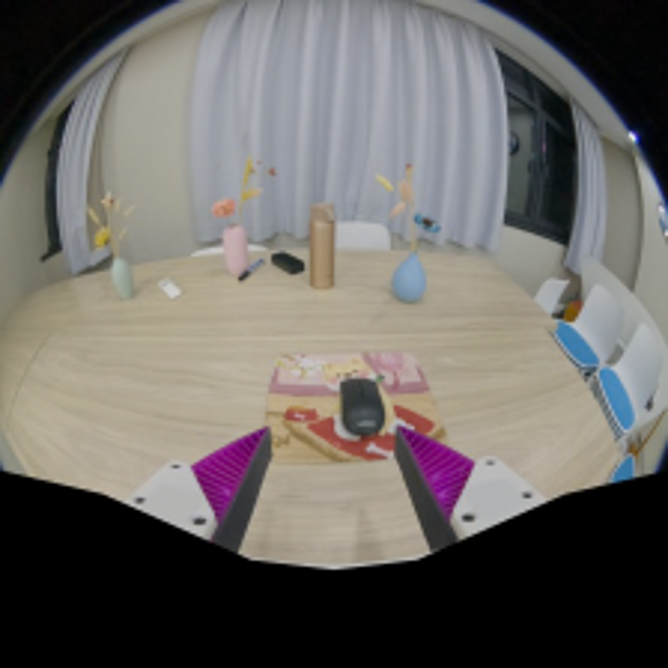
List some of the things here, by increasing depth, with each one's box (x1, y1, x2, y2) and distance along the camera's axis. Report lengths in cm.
- small white object: [125, 459, 218, 540]; 6.9 cm
- small white object: [450, 456, 546, 540]; 6.9 cm
- black computer mouse: [340, 379, 385, 435]; 34.3 cm
- colorful mouse pad: [268, 352, 444, 462]; 40.1 cm
- light green vase: [110, 256, 134, 298]; 55.0 cm
- brown cylindrical bottle: [310, 203, 334, 289]; 55.9 cm
- artificial flower: [212, 200, 236, 218]; 57.0 cm
- blue vase: [391, 250, 426, 301]; 58.8 cm
- pink vase: [224, 224, 248, 277]; 64.8 cm
- small white object: [158, 277, 182, 298]; 65.8 cm
- white chair: [534, 277, 570, 316]; 105.2 cm
- white chair: [337, 221, 391, 250]; 124.2 cm

